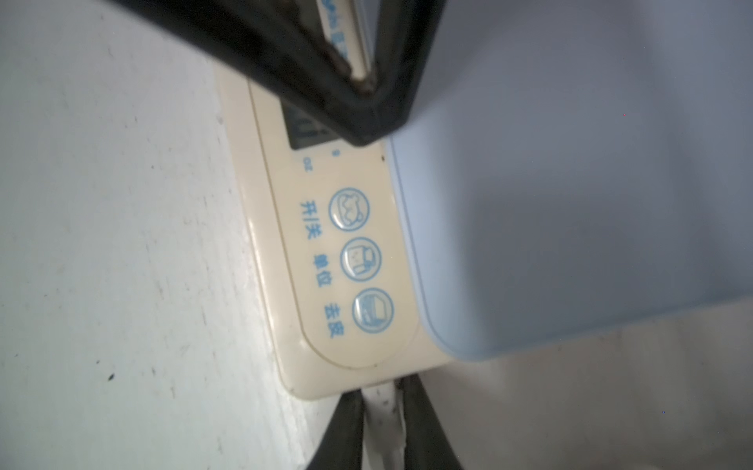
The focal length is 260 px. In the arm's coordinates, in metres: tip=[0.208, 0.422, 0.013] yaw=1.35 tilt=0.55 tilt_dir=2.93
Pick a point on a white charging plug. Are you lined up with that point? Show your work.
White charging plug: pixel (383, 410)
Spot straight below the gripper: (380, 383)
Offset right in the picture ≈ 0.001 m
Offset up in the picture ≈ -0.009 m
Picture right, in the arm's axes = (cos(yaw), sin(yaw)) = (cos(1.35), sin(1.35)) = (0.219, 0.976)
Picture up, in the arm's axes = (-sin(yaw), cos(yaw)) = (-0.976, 0.219)
Move = offset right × picture right + offset up × picture up = 0.001 × (0.219, 0.976) + (-0.009) × (-0.976, 0.219) = (0.009, -0.001) m
Target = tip + move = (0.208, 0.422) + (0.009, -0.001) = (0.217, 0.421) m
Distance to move = √(0.009² + (-0.001)²) = 0.009 m
Lined up (within 0.02 m)? 0.009 < 0.02, so yes
